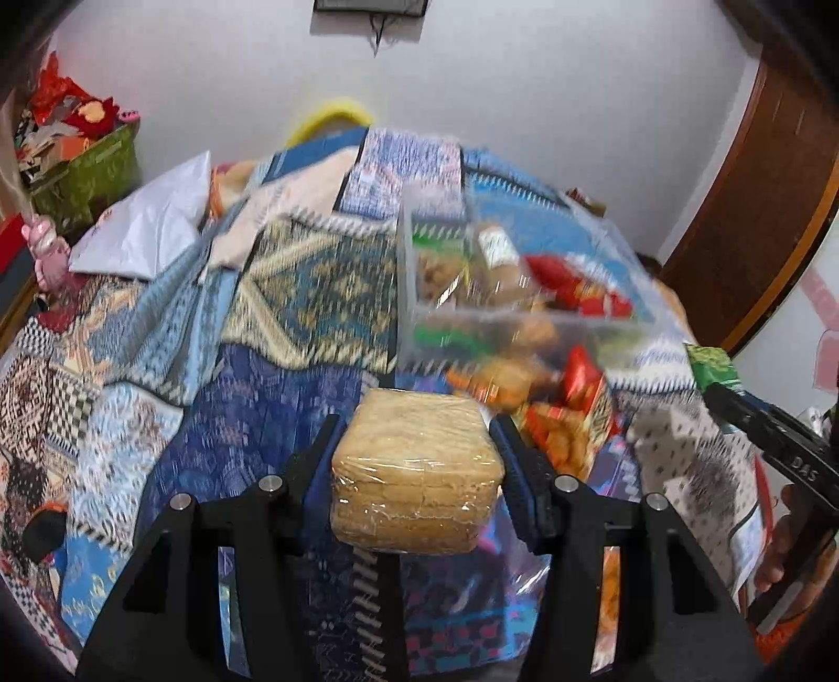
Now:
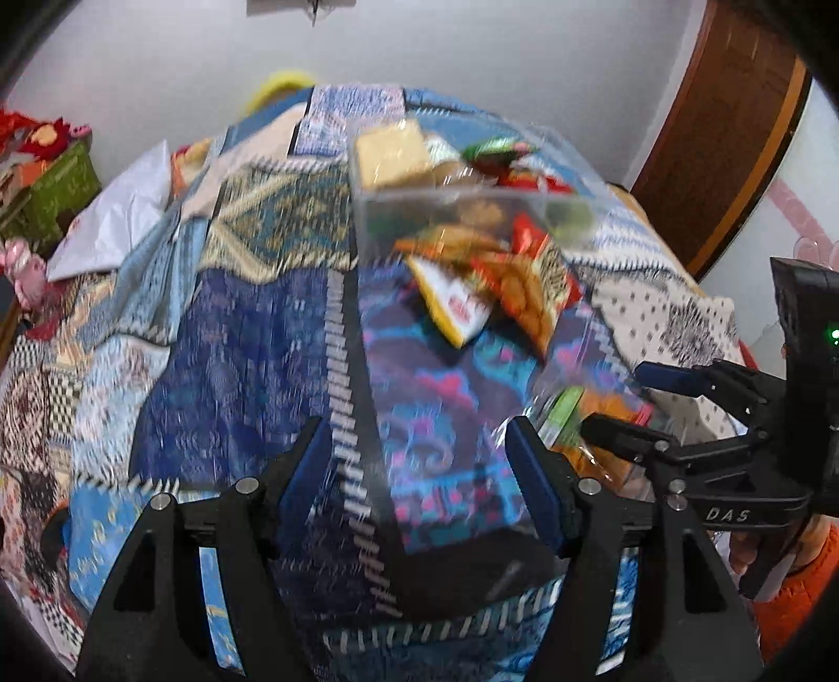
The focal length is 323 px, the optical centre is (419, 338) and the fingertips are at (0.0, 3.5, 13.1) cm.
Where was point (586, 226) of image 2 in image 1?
[633, 343]
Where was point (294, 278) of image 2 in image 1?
[325, 376]
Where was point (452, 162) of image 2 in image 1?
[511, 266]
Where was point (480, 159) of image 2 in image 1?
[543, 271]
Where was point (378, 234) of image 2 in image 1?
[423, 345]
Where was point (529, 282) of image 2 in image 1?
[577, 440]
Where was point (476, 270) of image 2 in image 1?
[522, 410]
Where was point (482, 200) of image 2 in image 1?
[538, 319]
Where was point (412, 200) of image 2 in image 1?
[466, 318]
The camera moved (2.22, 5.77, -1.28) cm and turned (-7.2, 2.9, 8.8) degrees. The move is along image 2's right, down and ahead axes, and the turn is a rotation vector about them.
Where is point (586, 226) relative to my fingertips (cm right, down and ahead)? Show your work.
Same point in image 1: (633, 343)
Lens distortion: too large to triangulate
Estimated depth ≈ 28.1 cm
Right of the camera ≈ 16.8 cm
Down from the camera ≈ -11.3 cm
Offset = (right, down, depth) - fingertips = (16.8, -11.3, 28.1) - (0.0, 3.5, 13.1) = (16.8, -14.8, 15.0) cm
Would closing now pinch that exact spot? no
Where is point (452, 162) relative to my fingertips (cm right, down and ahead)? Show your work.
Same point in image 1: (511, 266)
Lens distortion: too large to triangulate
Estimated depth ≈ 24.3 cm
Right of the camera ≈ 2.7 cm
Down from the camera ≈ -14.9 cm
Offset = (right, down, depth) - fingertips = (2.7, -14.9, 24.3) - (0.0, 3.5, 13.1) = (2.7, -18.4, 11.2) cm
Would closing now pinch that exact spot? no
